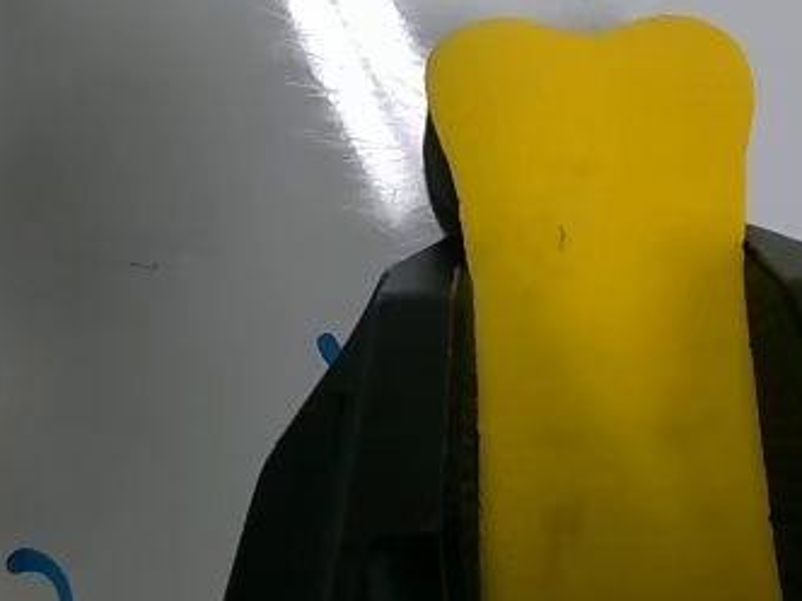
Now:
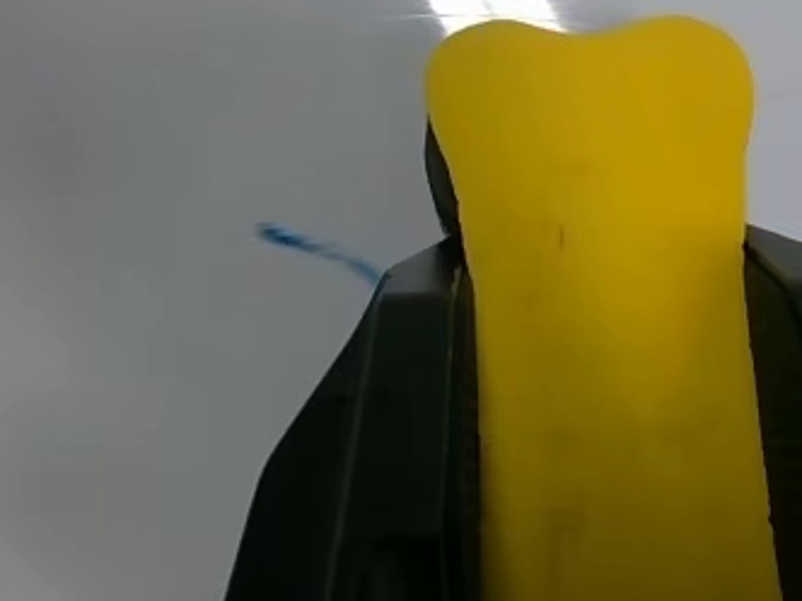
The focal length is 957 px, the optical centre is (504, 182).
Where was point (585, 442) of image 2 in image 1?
moved
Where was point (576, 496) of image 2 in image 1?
moved
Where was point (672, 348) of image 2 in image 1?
moved
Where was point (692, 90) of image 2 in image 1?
moved
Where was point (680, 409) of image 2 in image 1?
moved
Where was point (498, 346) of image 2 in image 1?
moved
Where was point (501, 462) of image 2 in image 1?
moved
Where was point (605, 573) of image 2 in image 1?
moved
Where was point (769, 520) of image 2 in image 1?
on the gripper
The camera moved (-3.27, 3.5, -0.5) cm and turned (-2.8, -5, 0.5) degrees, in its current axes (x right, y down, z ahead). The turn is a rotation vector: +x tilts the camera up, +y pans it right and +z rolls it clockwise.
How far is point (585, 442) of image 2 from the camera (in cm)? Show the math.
In image 1: it moved, so can't triangulate
Estimated depth ≈ 8.1 cm
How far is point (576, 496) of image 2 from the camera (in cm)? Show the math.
In image 1: it moved, so can't triangulate
Estimated depth ≈ 8.0 cm
